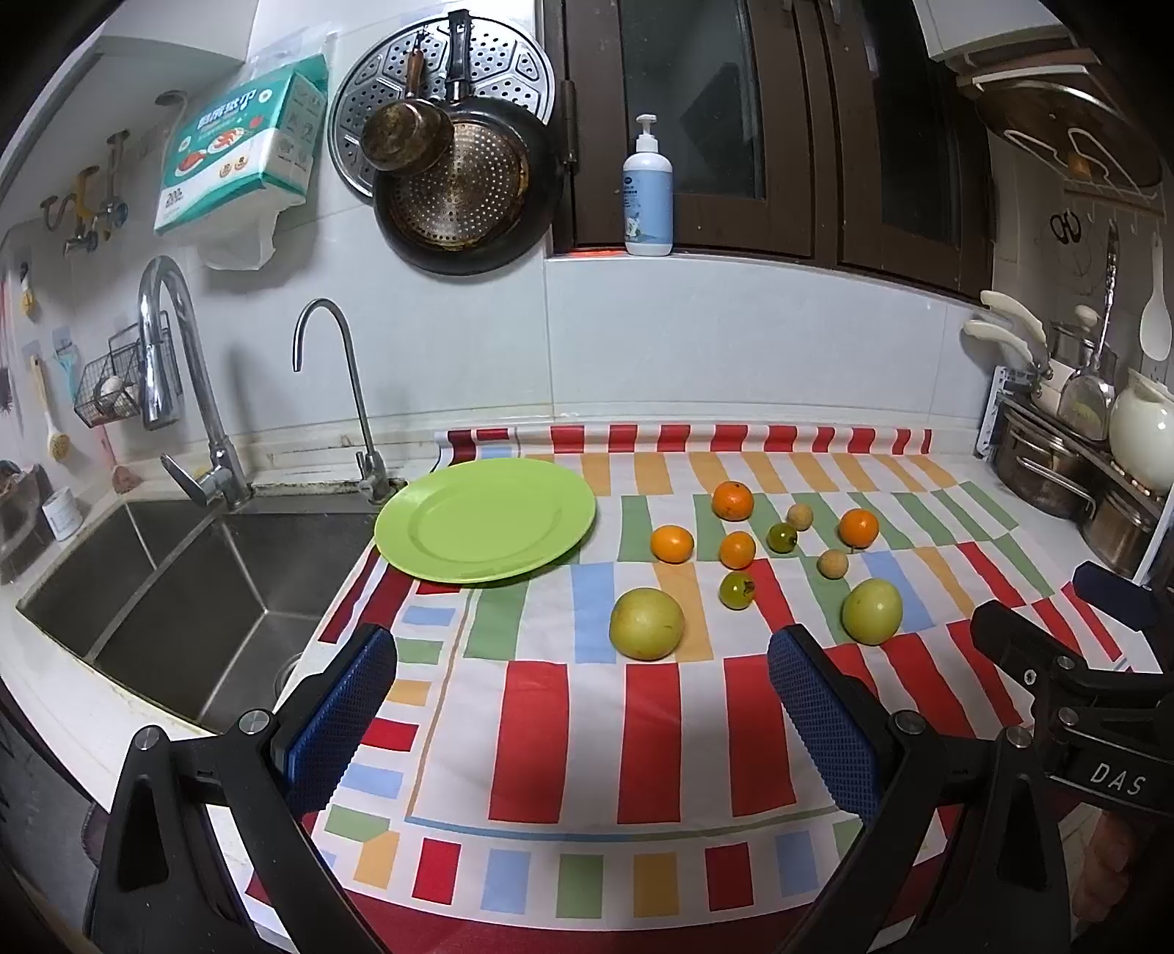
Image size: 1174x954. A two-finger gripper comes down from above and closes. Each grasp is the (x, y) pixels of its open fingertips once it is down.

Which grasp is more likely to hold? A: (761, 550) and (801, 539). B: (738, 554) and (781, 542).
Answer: A

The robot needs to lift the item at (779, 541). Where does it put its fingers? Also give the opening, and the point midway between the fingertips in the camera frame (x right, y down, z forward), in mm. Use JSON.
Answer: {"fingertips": [[753, 537], [809, 550]], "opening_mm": 56, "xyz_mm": [185, 42, 389]}

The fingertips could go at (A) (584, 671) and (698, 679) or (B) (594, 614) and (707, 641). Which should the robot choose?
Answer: B

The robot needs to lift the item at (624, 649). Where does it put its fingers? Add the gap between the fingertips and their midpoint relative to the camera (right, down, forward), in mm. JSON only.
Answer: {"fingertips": [[592, 635], [698, 644]], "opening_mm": 73, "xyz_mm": [43, 96, 295]}

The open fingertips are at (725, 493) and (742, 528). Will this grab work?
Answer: Yes

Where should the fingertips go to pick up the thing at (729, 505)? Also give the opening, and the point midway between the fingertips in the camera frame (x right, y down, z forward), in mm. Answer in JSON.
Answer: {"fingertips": [[694, 500], [770, 513]], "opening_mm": 80, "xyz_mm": [153, 8, 443]}

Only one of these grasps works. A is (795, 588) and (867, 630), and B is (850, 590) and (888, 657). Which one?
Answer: B

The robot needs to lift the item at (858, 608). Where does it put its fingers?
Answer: [[831, 603], [905, 641]]

